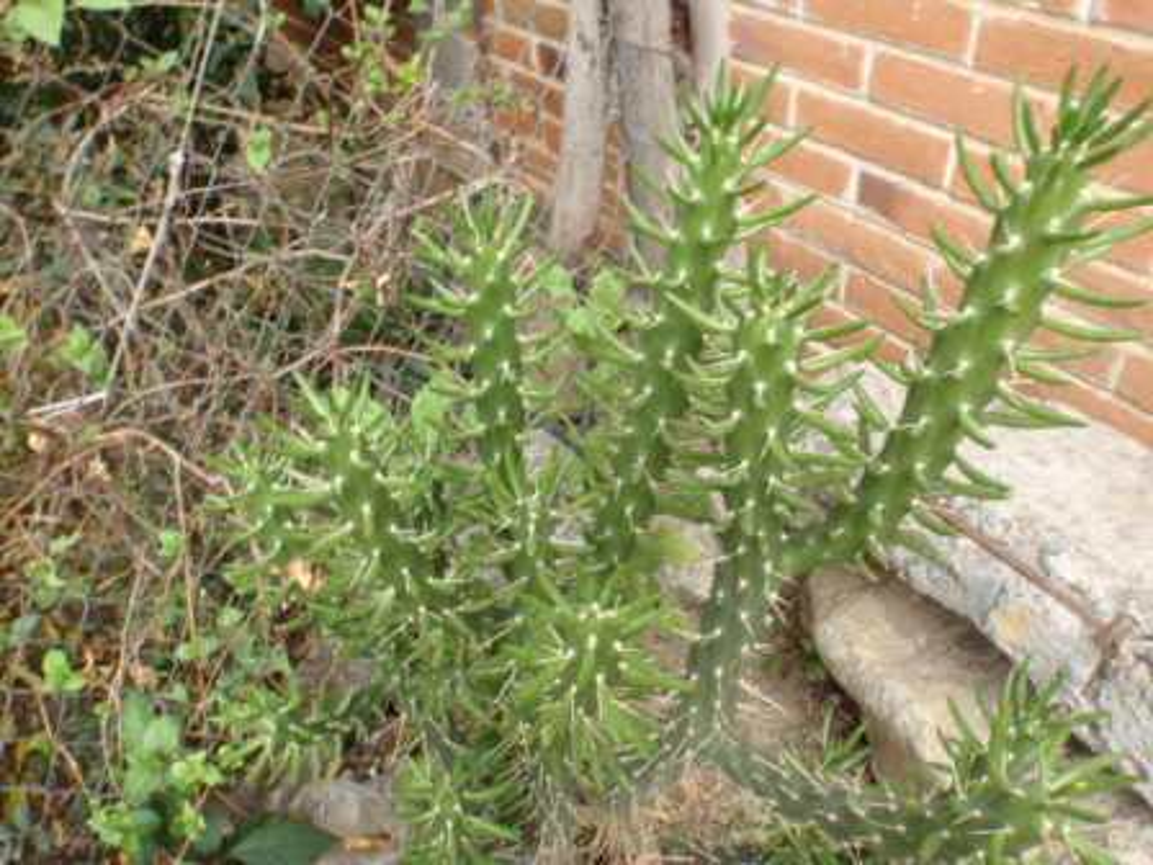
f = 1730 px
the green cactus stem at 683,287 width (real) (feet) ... 0.2
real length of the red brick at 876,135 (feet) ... 0.7
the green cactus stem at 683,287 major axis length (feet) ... 1.4
